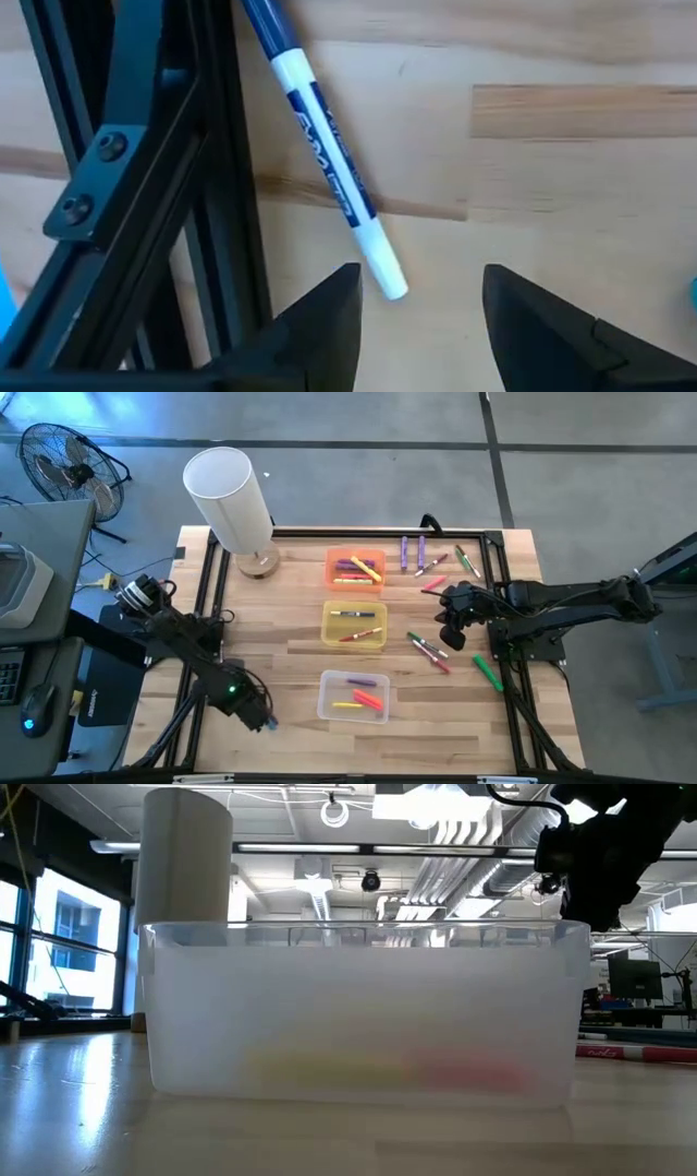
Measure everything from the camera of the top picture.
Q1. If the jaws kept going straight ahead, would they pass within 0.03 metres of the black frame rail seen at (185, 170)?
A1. no

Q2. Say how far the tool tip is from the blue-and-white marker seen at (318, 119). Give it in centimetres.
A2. 6.9 centimetres

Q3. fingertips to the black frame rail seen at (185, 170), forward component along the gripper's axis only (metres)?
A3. 0.036 metres

